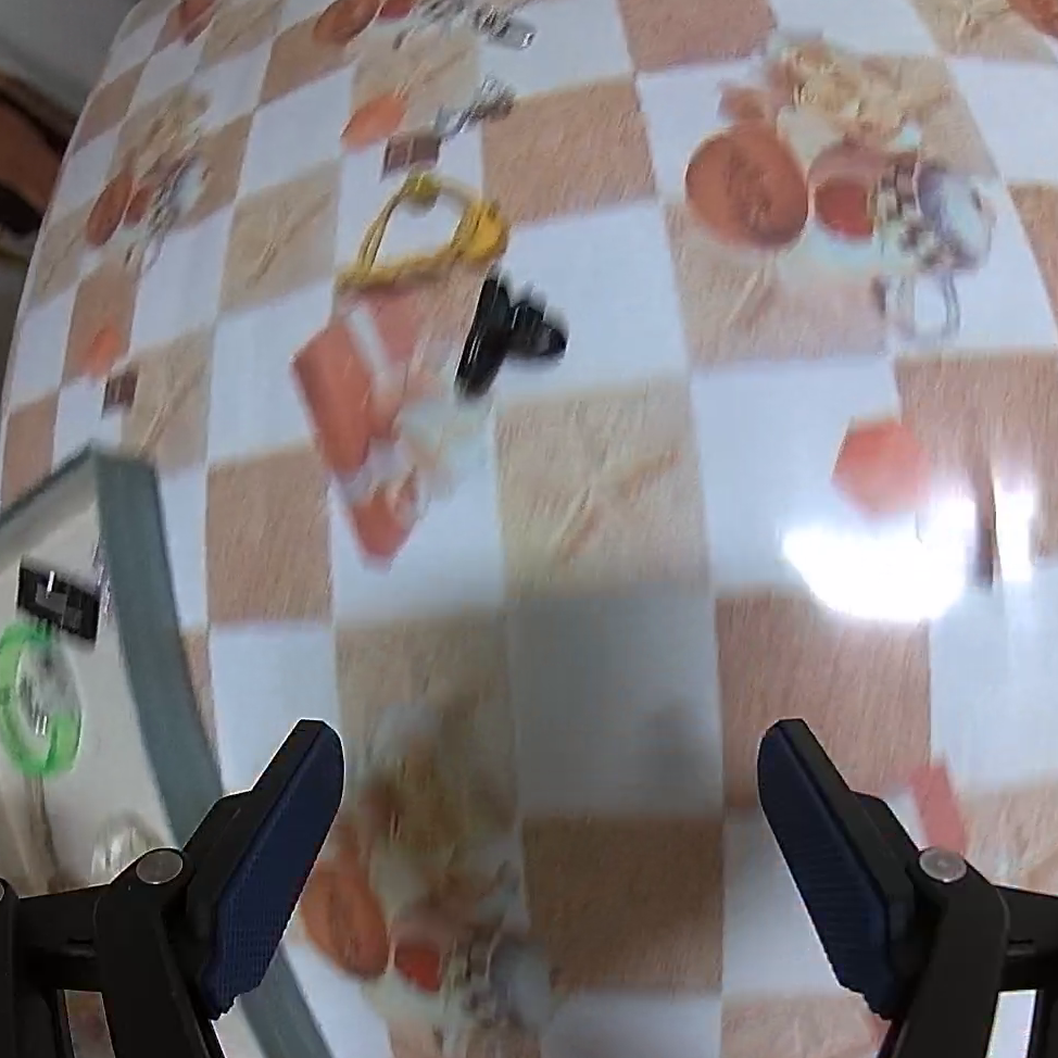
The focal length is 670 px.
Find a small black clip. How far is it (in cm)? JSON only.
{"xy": [508, 324], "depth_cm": 19.8}
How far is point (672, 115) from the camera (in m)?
0.201
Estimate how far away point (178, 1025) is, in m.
0.046
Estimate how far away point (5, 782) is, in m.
0.276
